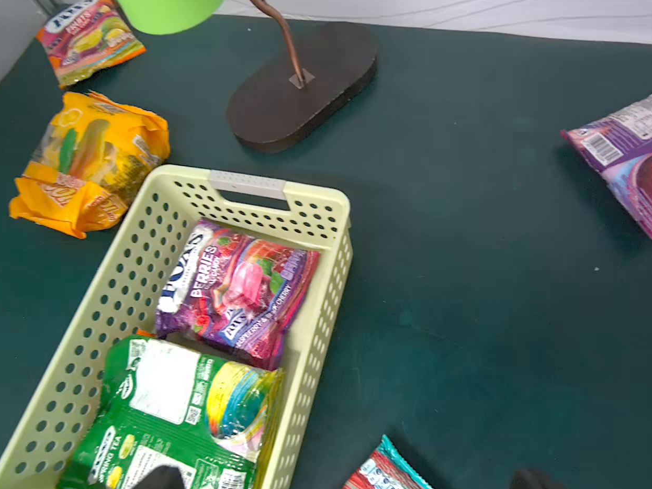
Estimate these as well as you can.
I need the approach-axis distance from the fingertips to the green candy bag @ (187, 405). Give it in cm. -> 16.3 centimetres.
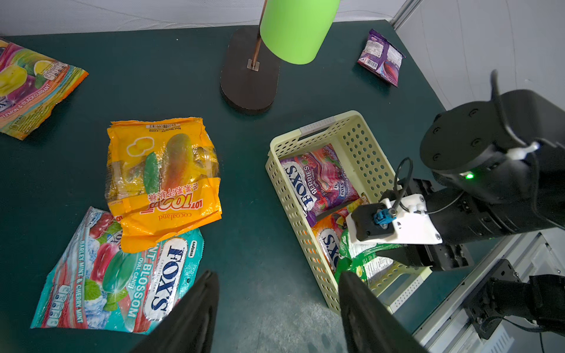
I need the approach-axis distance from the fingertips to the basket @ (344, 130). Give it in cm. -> 34.9 centimetres.
